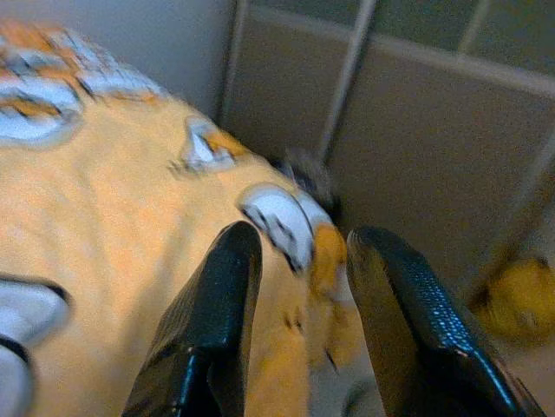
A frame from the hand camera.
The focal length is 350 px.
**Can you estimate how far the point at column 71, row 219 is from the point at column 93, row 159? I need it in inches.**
4.7

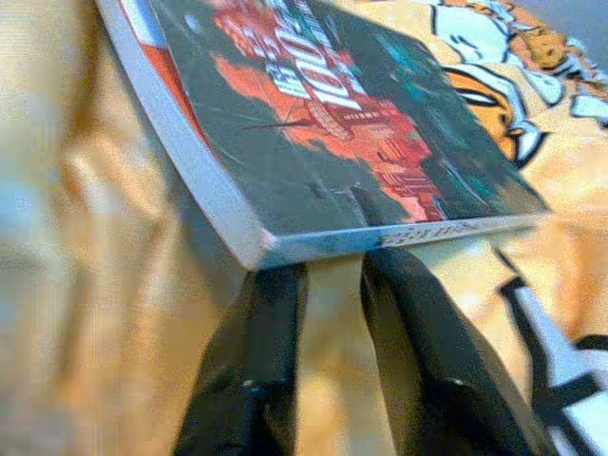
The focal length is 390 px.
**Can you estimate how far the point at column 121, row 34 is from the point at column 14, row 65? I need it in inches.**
1.1

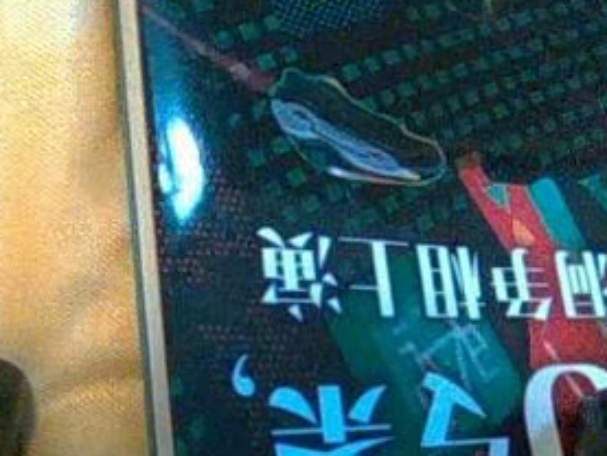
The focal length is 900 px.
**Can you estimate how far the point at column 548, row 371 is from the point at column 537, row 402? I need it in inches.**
0.2

